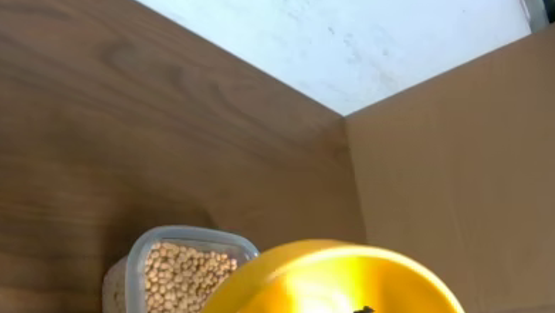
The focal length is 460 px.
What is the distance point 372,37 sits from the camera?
70.1 centimetres

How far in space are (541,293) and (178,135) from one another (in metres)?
0.561

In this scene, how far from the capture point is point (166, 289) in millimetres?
358

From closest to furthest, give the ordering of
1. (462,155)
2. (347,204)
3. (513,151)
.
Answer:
(513,151)
(462,155)
(347,204)

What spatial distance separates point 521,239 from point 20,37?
69.8 centimetres

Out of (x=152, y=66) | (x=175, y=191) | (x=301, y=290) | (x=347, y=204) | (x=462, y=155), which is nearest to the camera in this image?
(x=301, y=290)

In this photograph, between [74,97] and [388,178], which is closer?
[74,97]

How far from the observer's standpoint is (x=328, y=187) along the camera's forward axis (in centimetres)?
79.4

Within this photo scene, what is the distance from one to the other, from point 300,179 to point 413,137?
0.804 ft

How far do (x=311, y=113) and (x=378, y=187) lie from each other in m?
0.185

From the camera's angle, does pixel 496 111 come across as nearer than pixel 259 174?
No

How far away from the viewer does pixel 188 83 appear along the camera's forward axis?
572 mm

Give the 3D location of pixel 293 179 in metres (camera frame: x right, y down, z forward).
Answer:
(0.023, 0.037, 0.707)

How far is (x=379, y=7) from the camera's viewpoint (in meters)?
0.638

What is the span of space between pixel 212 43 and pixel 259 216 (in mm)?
247

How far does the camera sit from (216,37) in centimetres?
63.6

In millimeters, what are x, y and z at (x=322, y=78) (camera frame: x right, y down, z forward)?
(76, -129, 789)

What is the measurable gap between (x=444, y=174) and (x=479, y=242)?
0.411 feet

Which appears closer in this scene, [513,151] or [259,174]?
[259,174]

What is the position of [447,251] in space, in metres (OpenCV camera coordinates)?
(0.280, 0.156, 0.756)

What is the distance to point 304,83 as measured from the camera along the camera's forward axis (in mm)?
794

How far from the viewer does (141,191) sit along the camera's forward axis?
1.499ft

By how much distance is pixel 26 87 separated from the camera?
1.281ft
